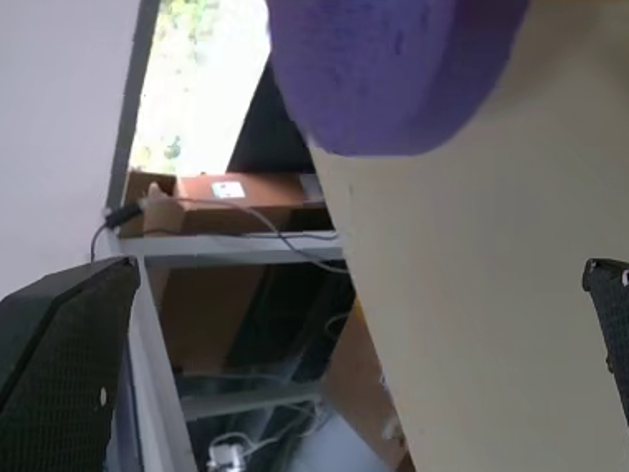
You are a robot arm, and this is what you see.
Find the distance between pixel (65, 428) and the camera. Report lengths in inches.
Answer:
It's roughly 2.9 inches from the lens.
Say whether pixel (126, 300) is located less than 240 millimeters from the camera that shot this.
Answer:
yep
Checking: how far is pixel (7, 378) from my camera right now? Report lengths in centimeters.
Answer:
It's roughly 6.4 centimeters from the lens.
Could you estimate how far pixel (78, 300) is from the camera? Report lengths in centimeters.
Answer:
I'd say 7.9 centimeters.
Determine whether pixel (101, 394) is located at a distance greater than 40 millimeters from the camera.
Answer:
yep
